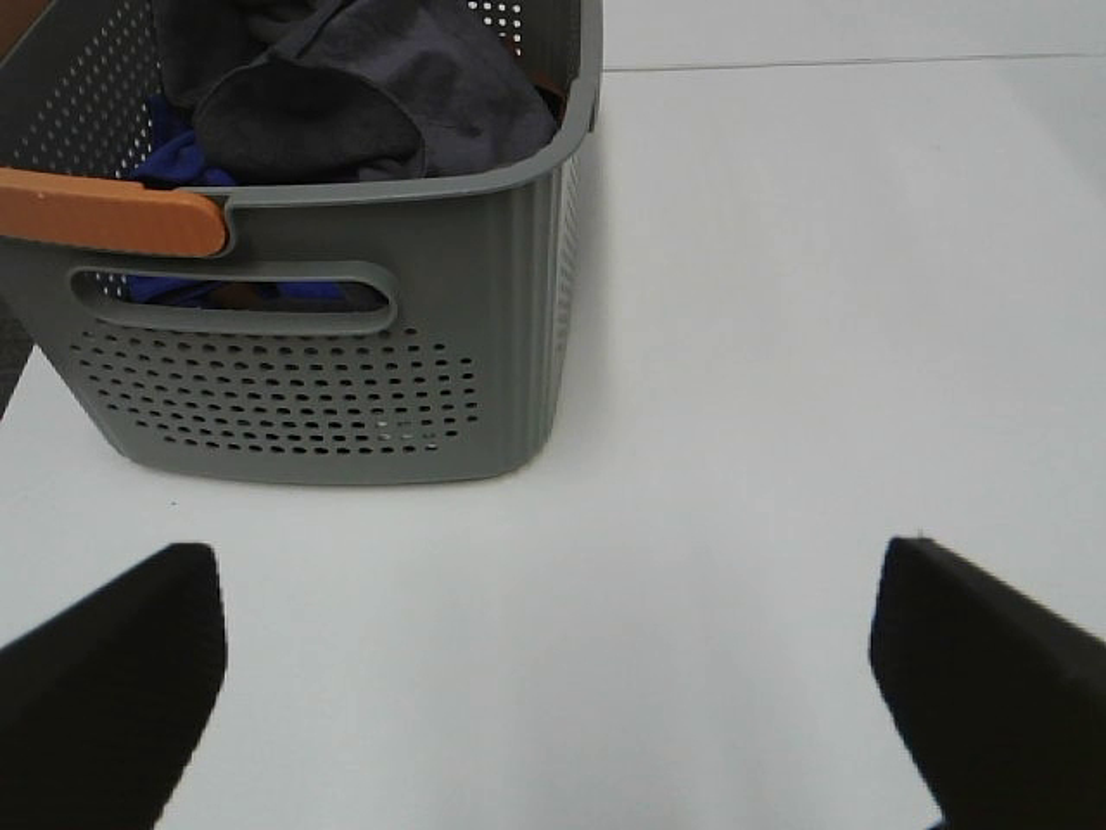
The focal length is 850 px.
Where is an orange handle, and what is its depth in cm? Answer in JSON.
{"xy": [104, 215], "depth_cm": 28.2}
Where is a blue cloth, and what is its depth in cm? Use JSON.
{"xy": [182, 158], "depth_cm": 50.4}
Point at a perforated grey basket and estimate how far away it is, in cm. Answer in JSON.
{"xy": [344, 383], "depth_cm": 36.3}
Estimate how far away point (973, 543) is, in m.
0.413
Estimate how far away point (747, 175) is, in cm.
61.3
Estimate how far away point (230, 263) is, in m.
0.302
